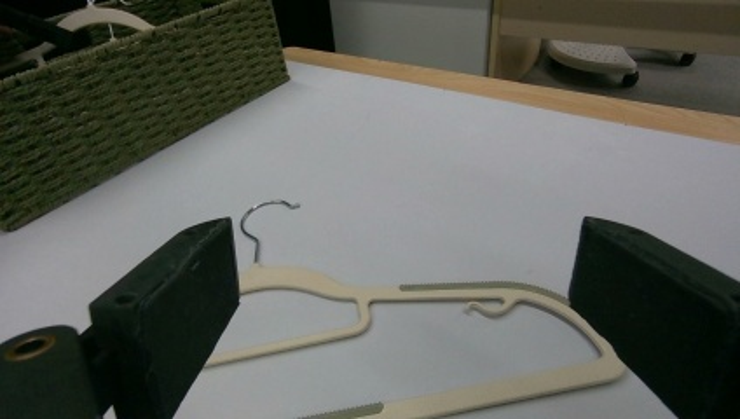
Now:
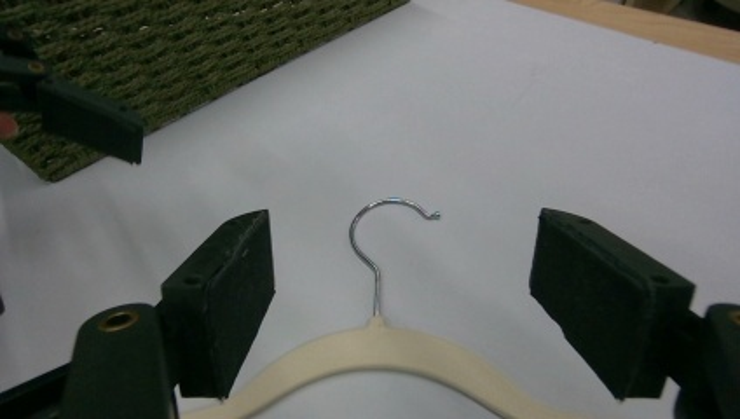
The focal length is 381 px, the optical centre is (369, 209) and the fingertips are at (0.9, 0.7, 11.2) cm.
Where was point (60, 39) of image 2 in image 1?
[21, 124]
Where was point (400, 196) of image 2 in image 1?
[274, 198]
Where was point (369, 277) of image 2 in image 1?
[252, 245]
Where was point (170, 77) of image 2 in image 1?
[105, 146]
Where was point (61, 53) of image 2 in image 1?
[22, 133]
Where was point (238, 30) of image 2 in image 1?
[156, 109]
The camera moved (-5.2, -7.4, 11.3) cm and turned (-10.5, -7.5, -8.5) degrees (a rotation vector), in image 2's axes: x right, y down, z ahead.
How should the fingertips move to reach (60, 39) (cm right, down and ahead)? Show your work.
In image 1: (21, 124)
Lens distortion: small
Corrected for the turn = (21, 124) rotated by (10.5, 7.5, 8.5) degrees = (104, 13)
Parallax in x = 104 - 60 = 44 px
Pixels from centre = 104 - 369 = -265 px
Depth = (focal length · move right - pixels from centre · move ahead) / parallax = (381 · (-5.2) - (-265) · 11.3) / 44 = (-1981.2 - (-2994.5)) / 44 = 1013.3 / 44 = 23.0 cm
Right of the camera ≈ -18.9 cm
Down from the camera ≈ -10.4 cm
Offset = (right, down, depth) - fingertips = (-18.9, -10.4, 23.0) - (0.9, 0.7, 11.2) = (-19.8, -11.1, 11.8) cm
Is that point where the fingertips would close? no
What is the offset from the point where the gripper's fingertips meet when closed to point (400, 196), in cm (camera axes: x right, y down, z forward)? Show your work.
In image 1: (274, 198)
Lens distortion: small
Corrected for the turn = (274, 198) rotated by (10.5, 7.5, 8.5) degrees = (332, 118)
Parallax in y = 118 - 196 = -78 px
Pixels from centre = 118 - 209 = -91 px
Depth = (focal length · move down - pixels from centre · move ahead) / parallax = (381 · (-7.4) - (-91) · 11.3) / (-78) = (-2819.4 - (-1028.3)) / (-78) = -1791.1 / (-78) = 23.0 cm
Right of the camera = (x - centre x) · depth / focal length = (400 - 369) · 23.0 / 381 = 1.9 cm
Down from the camera = (y - centre y) · depth / focal length = (196 - 209) · 23.0 / 381 = -0.8 cm
Offset = (right, down, depth) - fingertips = (1.9, -0.8, 23.0) - (0.9, 0.7, 11.2) = (1.0, -1.5, 11.8) cm
Is that point where the fingertips would close? no
